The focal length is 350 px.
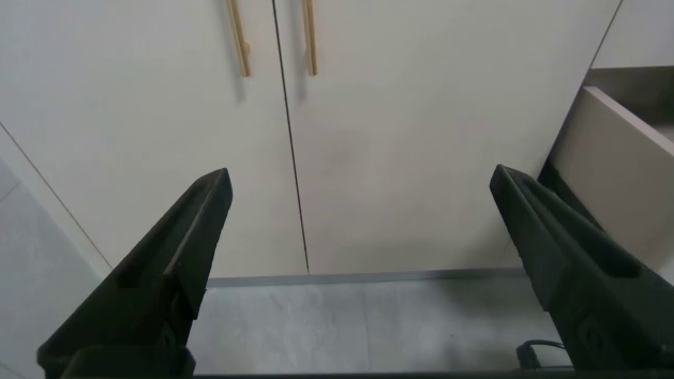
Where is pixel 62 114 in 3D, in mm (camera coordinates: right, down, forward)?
(-355, -98, 445)

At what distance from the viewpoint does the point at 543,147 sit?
50.8cm

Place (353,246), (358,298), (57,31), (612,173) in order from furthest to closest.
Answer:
(358,298) → (353,246) → (612,173) → (57,31)

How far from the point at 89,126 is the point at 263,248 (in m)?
0.321

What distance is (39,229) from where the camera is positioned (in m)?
0.543

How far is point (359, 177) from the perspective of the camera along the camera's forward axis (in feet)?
1.744

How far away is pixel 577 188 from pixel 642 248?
121 millimetres

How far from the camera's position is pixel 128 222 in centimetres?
57.4

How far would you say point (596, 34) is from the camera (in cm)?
40.4

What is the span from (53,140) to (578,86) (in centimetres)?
70.3

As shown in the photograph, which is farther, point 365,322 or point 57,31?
point 365,322

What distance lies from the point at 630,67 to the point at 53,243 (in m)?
0.892

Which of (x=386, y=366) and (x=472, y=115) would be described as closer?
(x=472, y=115)

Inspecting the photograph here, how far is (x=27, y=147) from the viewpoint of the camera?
477mm

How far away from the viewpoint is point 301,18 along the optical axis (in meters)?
0.380

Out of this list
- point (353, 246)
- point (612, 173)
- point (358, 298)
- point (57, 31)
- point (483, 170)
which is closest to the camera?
point (57, 31)

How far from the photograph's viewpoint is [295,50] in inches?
15.83

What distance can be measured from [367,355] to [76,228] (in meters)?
0.572

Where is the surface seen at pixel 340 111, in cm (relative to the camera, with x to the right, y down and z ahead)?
(0.3, -10.2, 45.7)

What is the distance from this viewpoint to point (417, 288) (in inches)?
30.51

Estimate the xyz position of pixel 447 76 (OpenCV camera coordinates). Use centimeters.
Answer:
(13.6, -14.0, 43.1)

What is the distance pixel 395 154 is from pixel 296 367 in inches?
18.02

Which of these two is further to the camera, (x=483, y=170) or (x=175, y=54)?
(x=483, y=170)
